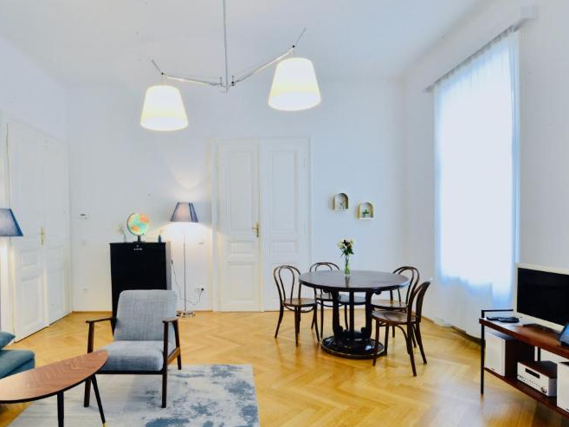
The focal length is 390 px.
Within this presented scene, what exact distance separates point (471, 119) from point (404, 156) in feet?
5.66

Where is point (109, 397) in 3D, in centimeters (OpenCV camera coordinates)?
(-136, 143, 275)

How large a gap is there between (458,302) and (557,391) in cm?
211

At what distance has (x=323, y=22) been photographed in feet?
14.4

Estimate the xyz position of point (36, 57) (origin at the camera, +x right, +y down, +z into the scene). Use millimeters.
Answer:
(-3106, -1947, 4580)

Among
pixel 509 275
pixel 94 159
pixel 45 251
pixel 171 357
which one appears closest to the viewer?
pixel 171 357

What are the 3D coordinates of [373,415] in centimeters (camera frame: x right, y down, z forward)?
(60, 141, 271)

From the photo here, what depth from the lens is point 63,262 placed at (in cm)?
528

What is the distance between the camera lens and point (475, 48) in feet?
14.4

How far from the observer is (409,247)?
6.02 meters

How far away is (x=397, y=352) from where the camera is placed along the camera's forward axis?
407 centimetres

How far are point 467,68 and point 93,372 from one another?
4581mm

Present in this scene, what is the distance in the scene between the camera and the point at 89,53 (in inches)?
179

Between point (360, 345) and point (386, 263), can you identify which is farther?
point (386, 263)

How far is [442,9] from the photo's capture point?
4.34 metres

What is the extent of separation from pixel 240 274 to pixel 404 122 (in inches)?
131

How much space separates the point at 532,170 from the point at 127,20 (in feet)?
13.3

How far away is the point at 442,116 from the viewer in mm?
5033

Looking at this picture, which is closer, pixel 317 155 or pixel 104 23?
pixel 104 23

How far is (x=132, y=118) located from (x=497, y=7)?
4622 mm

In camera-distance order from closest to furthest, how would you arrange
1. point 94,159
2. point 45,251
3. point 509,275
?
point 509,275
point 45,251
point 94,159

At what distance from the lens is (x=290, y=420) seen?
257 cm

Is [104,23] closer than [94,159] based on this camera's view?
Yes
